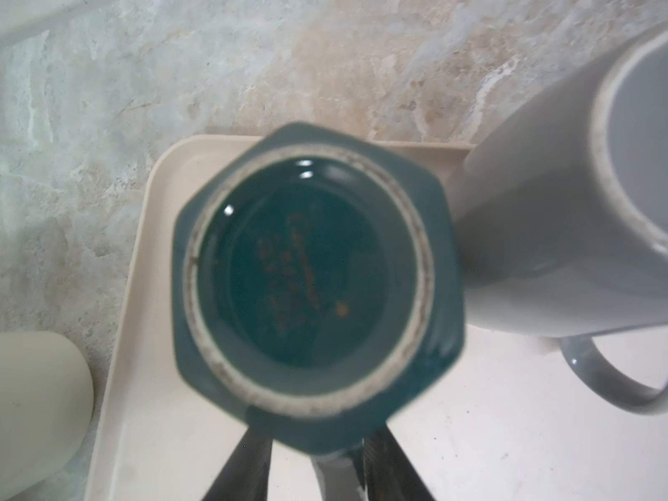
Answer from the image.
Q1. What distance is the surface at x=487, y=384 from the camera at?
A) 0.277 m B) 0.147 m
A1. B

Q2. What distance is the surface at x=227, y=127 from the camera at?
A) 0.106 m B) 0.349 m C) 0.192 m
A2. C

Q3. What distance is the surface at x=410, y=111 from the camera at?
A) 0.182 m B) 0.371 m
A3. A

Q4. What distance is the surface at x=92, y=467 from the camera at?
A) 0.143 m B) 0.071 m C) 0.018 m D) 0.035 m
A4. A

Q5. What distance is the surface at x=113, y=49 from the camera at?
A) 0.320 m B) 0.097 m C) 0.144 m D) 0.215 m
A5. D

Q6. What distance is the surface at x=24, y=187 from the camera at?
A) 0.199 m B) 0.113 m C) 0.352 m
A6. A

